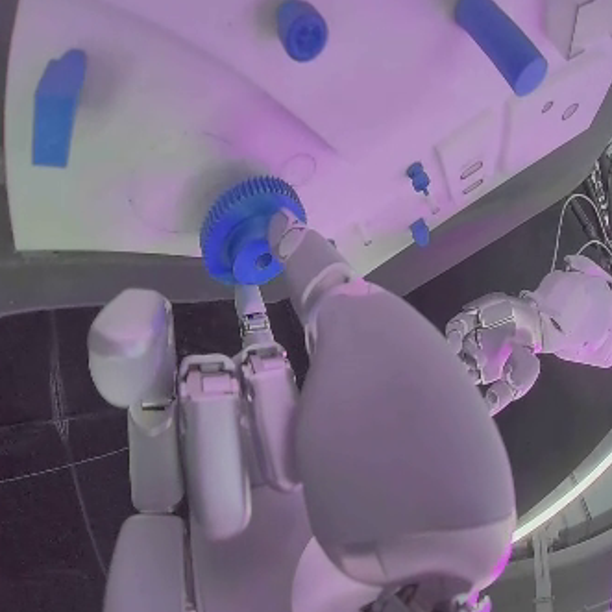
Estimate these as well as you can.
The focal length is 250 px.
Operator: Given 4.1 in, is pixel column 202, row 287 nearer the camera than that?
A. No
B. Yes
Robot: A
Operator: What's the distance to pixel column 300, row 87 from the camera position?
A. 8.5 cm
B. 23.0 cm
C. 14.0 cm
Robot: A
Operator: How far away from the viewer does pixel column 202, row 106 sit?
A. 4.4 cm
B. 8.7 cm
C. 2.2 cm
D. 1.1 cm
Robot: B
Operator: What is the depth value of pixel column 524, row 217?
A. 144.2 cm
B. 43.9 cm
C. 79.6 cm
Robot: B
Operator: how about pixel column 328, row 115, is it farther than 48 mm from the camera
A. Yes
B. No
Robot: A
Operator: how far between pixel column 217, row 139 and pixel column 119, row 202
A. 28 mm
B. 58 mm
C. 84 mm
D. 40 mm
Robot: B
